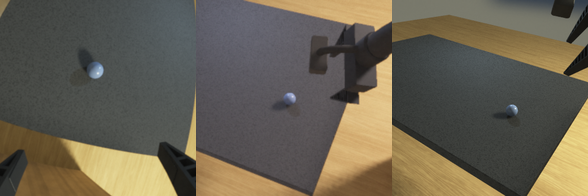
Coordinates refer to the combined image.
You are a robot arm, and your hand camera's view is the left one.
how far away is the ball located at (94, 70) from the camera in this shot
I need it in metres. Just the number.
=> 0.382
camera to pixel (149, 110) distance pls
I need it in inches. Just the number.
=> 20.0
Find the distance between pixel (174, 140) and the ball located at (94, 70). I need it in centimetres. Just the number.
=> 40.8
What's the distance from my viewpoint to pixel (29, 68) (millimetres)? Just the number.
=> 348
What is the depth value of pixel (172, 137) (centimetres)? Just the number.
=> 56.1
